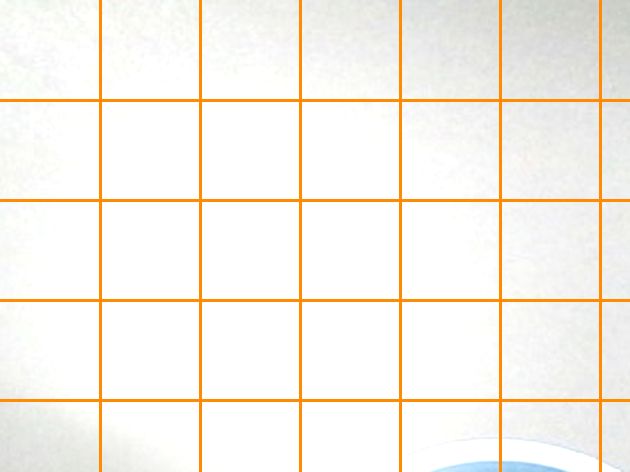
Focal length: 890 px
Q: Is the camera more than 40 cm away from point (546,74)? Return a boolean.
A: false
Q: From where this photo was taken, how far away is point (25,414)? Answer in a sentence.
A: Measured from the camera, point (25,414) is 34.2 cm away.
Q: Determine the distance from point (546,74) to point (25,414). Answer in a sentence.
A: The 3D distance between point (546,74) and point (25,414) comes to 23.7 cm.
